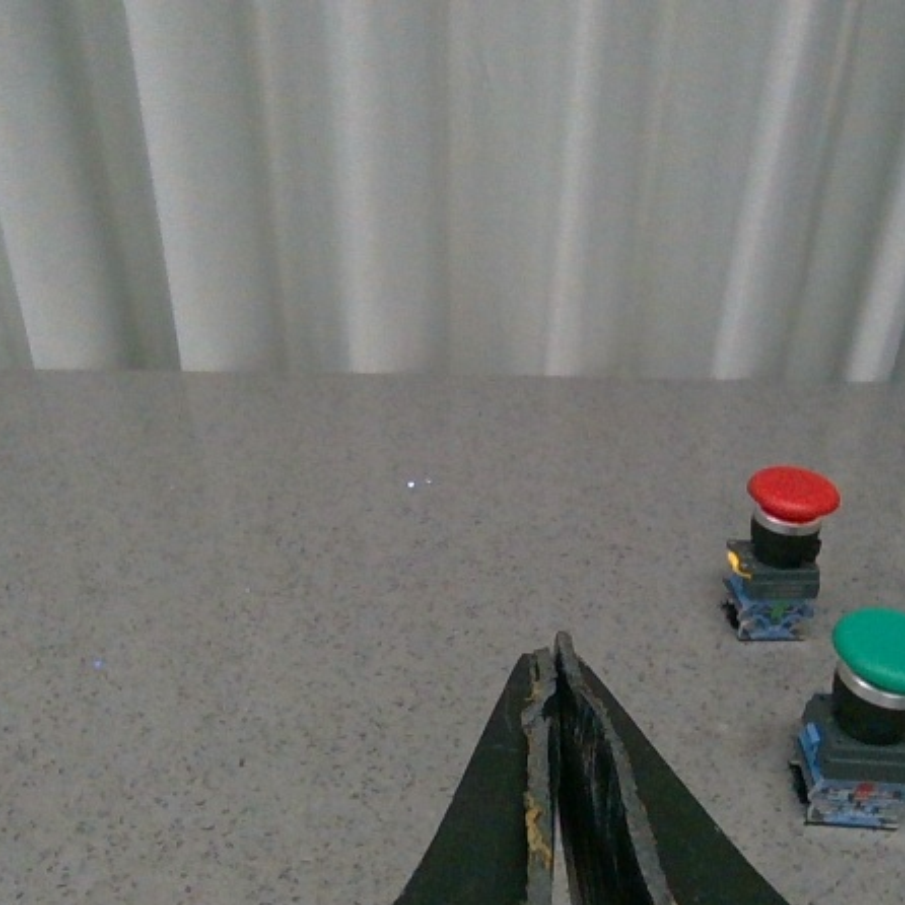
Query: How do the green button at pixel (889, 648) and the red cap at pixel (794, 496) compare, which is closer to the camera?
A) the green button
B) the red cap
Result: A
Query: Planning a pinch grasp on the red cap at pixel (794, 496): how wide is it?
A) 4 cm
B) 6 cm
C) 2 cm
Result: A
